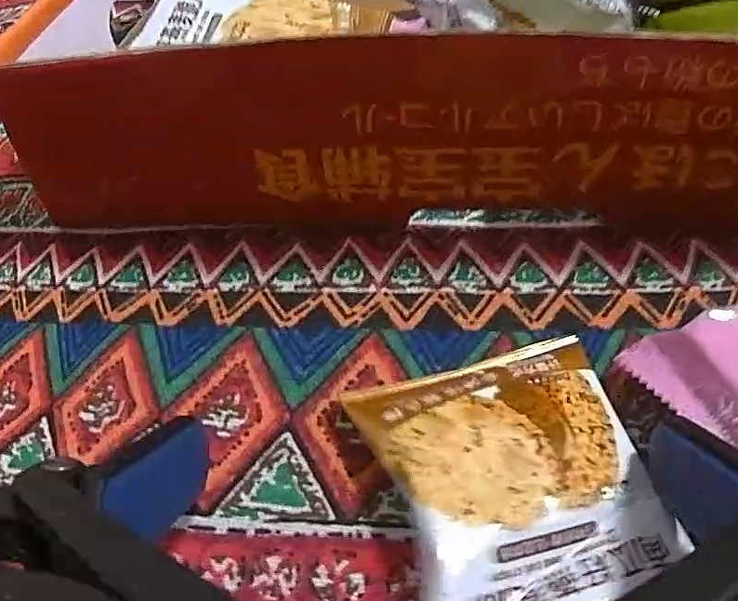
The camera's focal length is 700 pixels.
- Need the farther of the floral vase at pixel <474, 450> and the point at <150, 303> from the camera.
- I can't find the floral vase in this picture.
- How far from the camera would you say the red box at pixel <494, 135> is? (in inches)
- 7.2 inches
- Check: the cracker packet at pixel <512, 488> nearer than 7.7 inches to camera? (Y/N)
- Y
